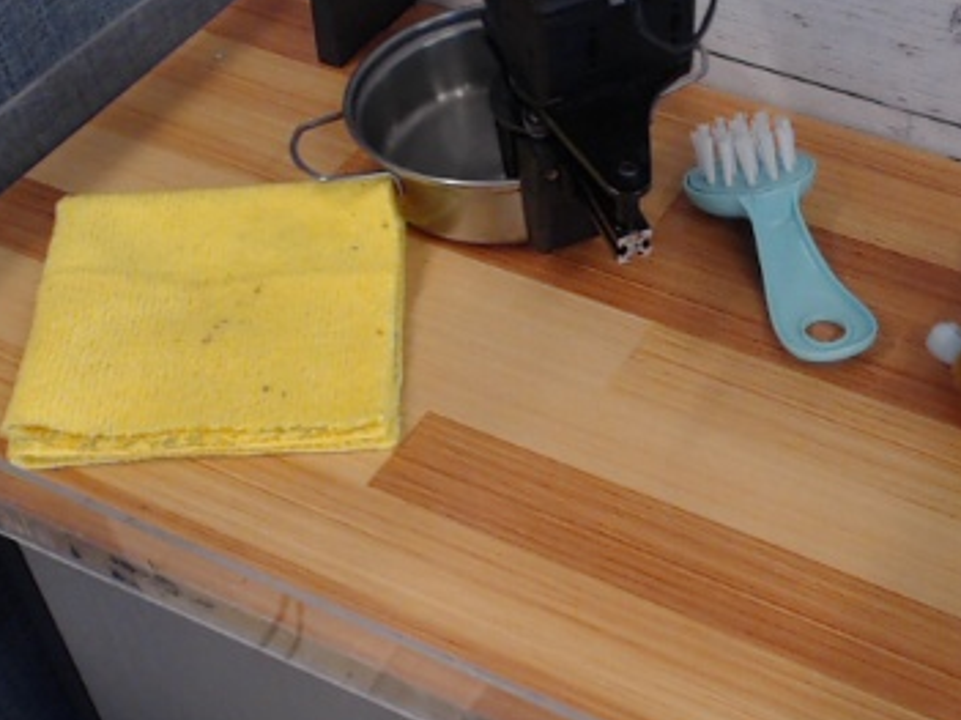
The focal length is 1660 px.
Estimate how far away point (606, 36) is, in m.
0.440
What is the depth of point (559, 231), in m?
0.494
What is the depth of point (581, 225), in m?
0.497
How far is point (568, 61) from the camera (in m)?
0.441
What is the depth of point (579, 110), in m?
0.449
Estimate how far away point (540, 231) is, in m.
0.486
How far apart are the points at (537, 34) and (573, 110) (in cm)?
2.6
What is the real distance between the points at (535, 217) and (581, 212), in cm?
1.5
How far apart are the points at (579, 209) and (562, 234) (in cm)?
1.0
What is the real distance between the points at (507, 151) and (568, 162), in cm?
3.5
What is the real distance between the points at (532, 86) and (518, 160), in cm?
4.7
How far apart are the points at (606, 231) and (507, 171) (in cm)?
5.9
